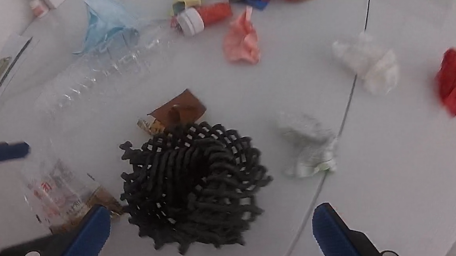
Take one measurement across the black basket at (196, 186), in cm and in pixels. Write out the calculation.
Actual span ≈ 8.8 cm
Edge pixels: (186, 123), (205, 244)
Span in the image = √((205 - 186)² + (244 - 123)²) = 122 px
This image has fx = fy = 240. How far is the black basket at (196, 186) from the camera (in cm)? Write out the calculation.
Depth = focal length × actual span / span in the image = 240 × 8.8 / 122 = 17.3 cm
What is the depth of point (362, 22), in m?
0.246
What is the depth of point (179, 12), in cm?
31.2
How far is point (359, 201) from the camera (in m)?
0.174
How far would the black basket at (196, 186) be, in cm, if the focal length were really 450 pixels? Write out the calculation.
Depth = focal length × actual span / span in the image = 450 × 8.8 / 122 = 32.5 cm
